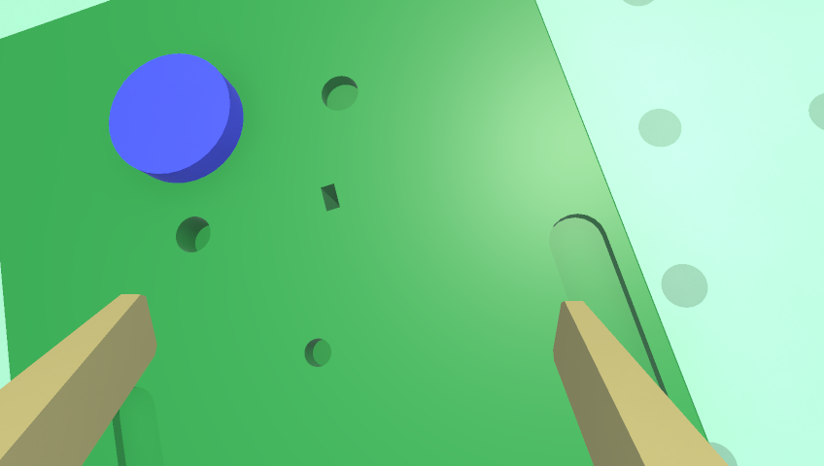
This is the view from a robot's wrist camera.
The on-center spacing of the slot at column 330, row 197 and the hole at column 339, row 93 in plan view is 35 mm.
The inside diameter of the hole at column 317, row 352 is 8 mm.
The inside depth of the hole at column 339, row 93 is 6 mm.
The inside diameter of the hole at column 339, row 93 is 12 mm.
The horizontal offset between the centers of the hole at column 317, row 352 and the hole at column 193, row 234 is 56 mm.
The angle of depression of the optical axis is 76°.
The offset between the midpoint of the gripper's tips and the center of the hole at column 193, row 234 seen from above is 71 mm.
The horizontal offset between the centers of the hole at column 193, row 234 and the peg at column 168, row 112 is 38 mm.
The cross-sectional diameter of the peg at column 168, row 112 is 41 mm.
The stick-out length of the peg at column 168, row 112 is 10 mm.
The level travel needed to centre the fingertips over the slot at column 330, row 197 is 45 mm.
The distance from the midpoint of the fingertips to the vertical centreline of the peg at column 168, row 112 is 98 mm.
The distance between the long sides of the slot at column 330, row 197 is 4 mm.
